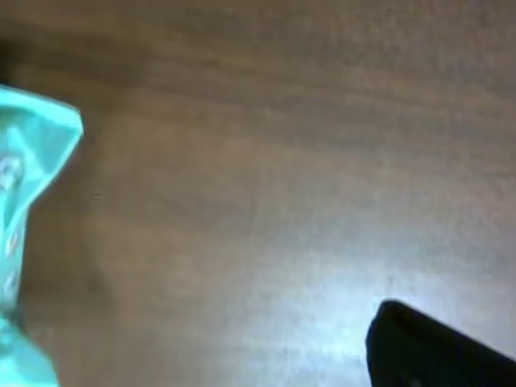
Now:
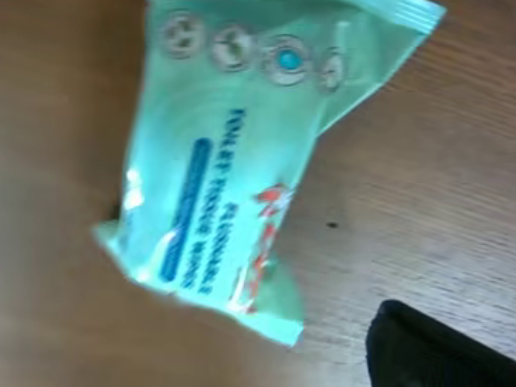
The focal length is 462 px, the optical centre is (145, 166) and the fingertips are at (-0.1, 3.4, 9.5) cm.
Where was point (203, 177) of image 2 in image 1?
out of view
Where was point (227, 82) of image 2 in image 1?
out of view
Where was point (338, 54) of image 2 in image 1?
[8, 156]
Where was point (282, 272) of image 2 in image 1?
[26, 344]
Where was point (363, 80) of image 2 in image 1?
[36, 174]
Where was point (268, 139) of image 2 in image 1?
out of view
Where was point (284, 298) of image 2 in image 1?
[27, 368]
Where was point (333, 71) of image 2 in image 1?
[7, 170]
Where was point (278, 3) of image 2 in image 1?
out of view
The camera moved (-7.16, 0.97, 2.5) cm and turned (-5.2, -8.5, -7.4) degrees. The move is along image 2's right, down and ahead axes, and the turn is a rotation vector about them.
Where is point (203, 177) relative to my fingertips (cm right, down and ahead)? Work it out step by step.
Same point in image 1: out of view, so can't triangulate
Estimated depth ≈ 13.5 cm
Right of the camera = (x - centre x) · depth / focal length = (203 - 145) · 13.5 / 462 = 1.7 cm
Down from the camera = (y - centre y) · depth / focal length = (177 - 166) · 13.5 / 462 = 0.3 cm
Offset = (right, down, depth) - fingertips = (1.7, 0.3, 13.5) - (-0.1, 3.4, 9.5) = (1.8, -3.1, 4.0) cm
Between the fingers? no
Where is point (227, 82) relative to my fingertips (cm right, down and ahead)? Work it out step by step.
Same point in image 1: out of view, so can't triangulate
Estimated depth ≈ 12.9 cm
Right of the camera = (x - centre x) · depth / focal length = (227 - 145) · 12.9 / 462 = 2.3 cm
Down from the camera = (y - centre y) · depth / focal length = (82 - 166) · 12.9 / 462 = -2.3 cm
Offset = (right, down, depth) - fingertips = (2.3, -2.3, 12.9) - (-0.1, 3.4, 9.5) = (2.4, -5.7, 3.4) cm
Between the fingers? no
